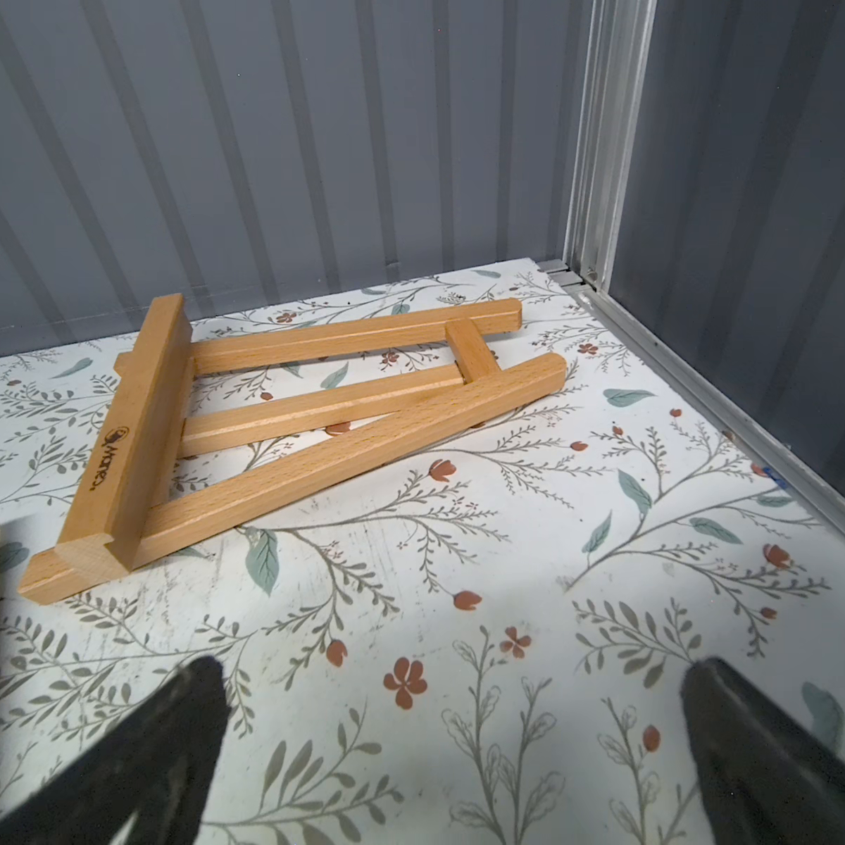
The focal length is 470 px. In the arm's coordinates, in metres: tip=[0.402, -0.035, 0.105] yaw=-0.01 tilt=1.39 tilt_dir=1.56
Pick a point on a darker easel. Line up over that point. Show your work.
Darker easel: at (305, 426)
Where the gripper would land: (470, 831)
Offset right in the picture ≈ -0.100 m
Offset up in the picture ≈ 0.180 m
Picture right, in the arm's axes = (cos(yaw), sin(yaw)) = (cos(-0.01), sin(-0.01)) = (1.000, -0.010)
Picture up, in the arm's axes = (-sin(yaw), cos(yaw)) = (0.010, 1.000)
Move = offset right × picture right + offset up × picture up = -0.100 × (1.000, -0.010) + 0.180 × (0.010, 1.000) = (-0.098, 0.181) m
New position = tip + move = (0.402, -0.035) + (-0.098, 0.181) = (0.304, 0.146) m
Distance to move = √((-0.098)² + 0.181²) = 0.206 m
Lined up before the move (within 0.02 m)? 0.206 ≥ 0.02, so no
